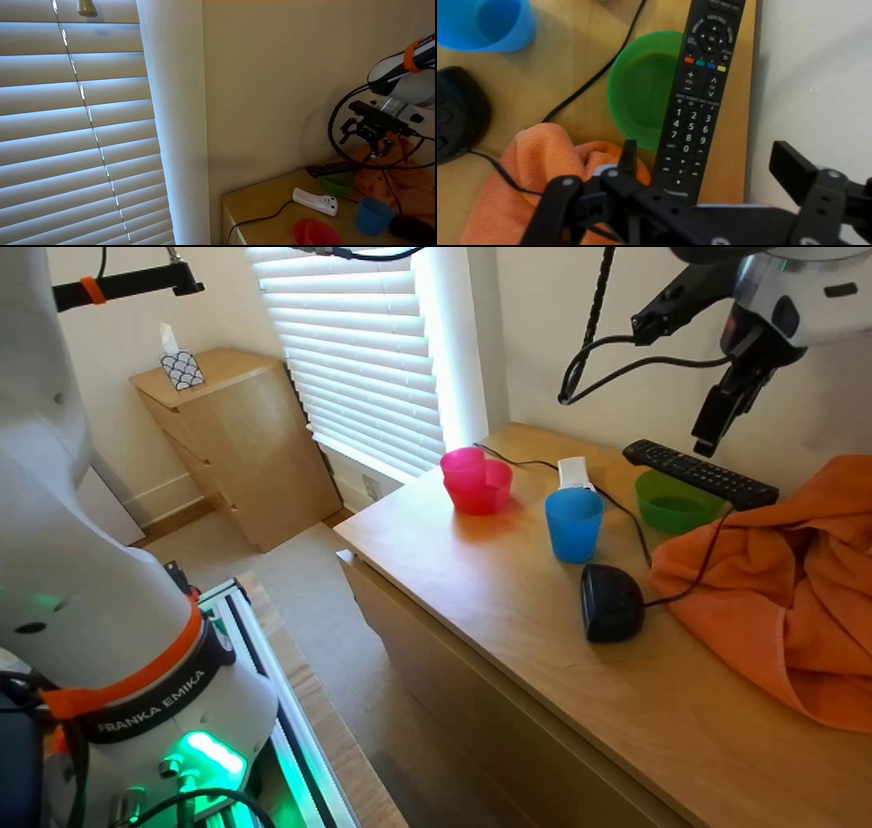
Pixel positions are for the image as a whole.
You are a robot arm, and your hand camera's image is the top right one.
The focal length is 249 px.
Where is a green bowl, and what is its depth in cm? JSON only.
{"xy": [648, 82], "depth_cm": 28.9}
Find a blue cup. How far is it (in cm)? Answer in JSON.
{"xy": [485, 21], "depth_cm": 24.2}
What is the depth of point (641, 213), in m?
0.091
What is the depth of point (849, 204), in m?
0.112
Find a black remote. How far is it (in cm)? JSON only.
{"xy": [705, 89], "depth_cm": 23.0}
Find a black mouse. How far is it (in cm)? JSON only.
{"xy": [457, 112], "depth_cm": 21.8}
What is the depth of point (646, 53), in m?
0.275
